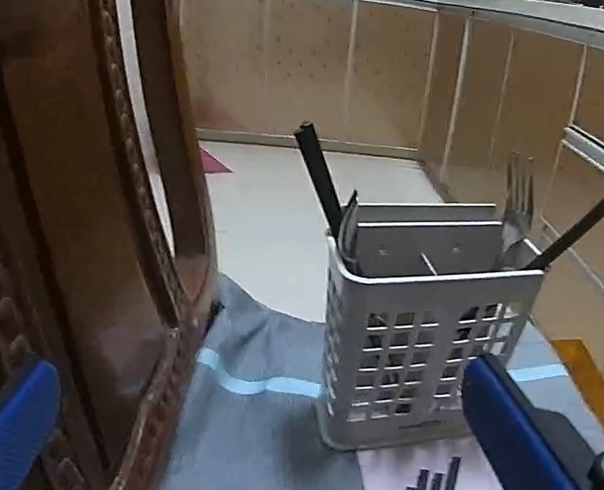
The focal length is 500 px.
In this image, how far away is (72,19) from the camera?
7.46 inches

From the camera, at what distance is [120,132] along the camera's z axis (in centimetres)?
23.8

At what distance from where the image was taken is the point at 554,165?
108.0cm

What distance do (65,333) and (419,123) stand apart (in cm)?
223.5

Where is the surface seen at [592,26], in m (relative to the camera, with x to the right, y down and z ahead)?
(0.637, -0.454, 0.878)

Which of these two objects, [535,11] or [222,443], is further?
[535,11]

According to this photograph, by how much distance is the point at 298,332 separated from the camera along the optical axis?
1.557 ft

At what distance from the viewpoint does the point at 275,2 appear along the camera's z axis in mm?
1974

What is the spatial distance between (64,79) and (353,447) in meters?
0.313

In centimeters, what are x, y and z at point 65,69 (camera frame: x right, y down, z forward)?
(-9.8, -7.3, 18.5)

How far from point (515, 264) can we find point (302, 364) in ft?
0.658

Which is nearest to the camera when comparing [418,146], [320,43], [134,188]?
[134,188]

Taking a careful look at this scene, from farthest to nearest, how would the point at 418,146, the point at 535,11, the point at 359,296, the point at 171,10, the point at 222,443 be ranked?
the point at 418,146 → the point at 535,11 → the point at 222,443 → the point at 171,10 → the point at 359,296

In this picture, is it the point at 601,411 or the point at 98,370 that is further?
the point at 601,411

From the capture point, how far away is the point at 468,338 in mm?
320

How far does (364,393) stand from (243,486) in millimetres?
106

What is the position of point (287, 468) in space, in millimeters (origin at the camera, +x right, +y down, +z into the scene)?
(-8, 160, 337)

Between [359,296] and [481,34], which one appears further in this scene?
[481,34]

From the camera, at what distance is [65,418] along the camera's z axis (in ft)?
0.547

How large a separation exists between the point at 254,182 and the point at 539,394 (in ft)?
5.222

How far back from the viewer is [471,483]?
0.327 meters

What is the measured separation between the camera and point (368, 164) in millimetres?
2214

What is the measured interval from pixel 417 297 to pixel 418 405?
0.332 ft
